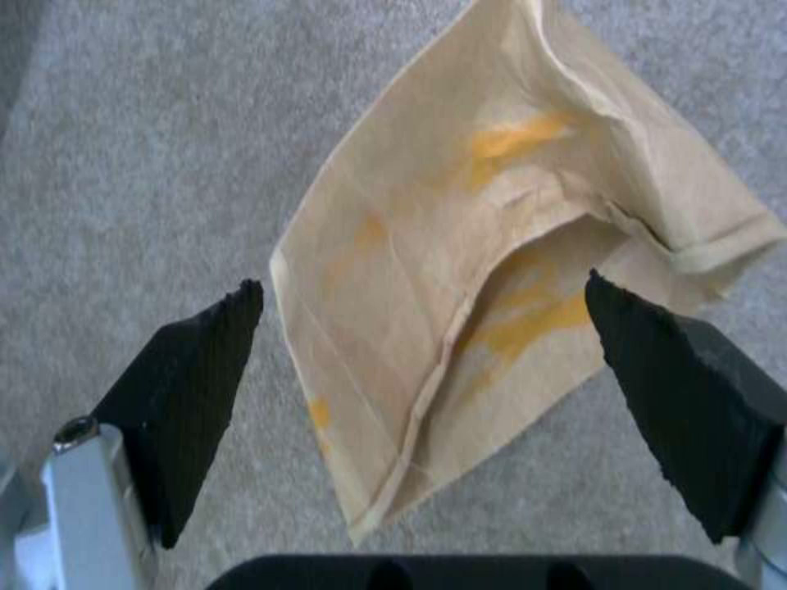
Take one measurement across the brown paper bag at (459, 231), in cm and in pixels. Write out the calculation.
Actual size ≈ 12.7 cm
Edge pixels: (371, 107), (571, 388)
Size in pixels = √((571 - 371)² + (388 - 107)²) = 345 px
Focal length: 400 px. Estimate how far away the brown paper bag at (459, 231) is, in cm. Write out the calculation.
Distance from the camera = focal length · actual size / size in pixels = 400 · 12.7 / 345 = 14.7 cm
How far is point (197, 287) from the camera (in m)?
0.27
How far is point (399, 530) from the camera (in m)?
0.21
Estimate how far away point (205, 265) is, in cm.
26.4
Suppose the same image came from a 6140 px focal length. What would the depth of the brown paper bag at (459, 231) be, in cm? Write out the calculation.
Distance from the camera = focal length · actual size / size in pixels = 6140 · 12.7 / 345 = 226.0 cm
